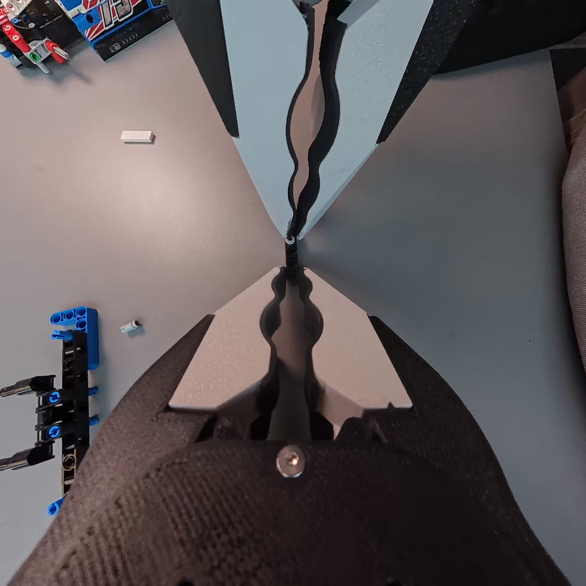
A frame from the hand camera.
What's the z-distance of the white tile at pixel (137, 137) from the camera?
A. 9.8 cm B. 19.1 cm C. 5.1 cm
B
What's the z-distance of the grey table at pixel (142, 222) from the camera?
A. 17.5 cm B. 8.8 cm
A
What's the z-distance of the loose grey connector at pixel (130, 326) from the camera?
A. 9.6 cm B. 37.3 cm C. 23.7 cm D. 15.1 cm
D
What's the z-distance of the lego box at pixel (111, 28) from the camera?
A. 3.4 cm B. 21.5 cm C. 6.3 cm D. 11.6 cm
B
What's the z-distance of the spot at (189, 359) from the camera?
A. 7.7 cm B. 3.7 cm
A
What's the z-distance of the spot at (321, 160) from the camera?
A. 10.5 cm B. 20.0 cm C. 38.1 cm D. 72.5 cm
A
